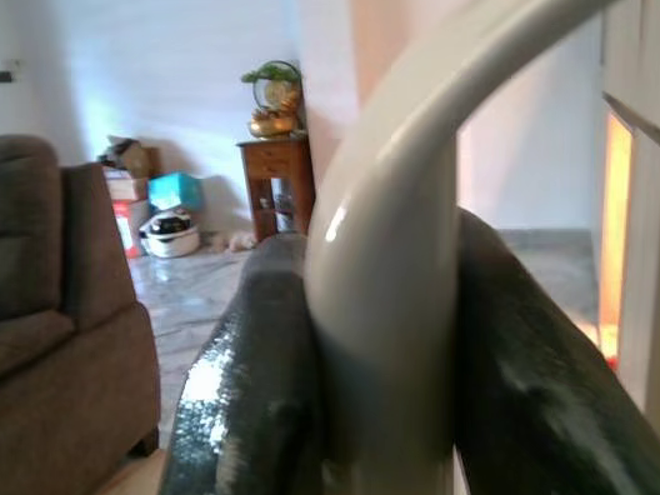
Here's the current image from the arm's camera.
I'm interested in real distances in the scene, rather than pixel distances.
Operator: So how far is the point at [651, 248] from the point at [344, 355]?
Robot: My estimate is 94.4 cm.
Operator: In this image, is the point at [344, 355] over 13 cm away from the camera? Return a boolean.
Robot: False
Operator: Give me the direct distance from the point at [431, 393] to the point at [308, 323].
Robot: About 2.0 cm, straight-line.
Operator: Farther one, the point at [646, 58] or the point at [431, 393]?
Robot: Probably the point at [646, 58].
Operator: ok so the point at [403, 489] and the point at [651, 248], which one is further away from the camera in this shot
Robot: The point at [651, 248] is more distant.
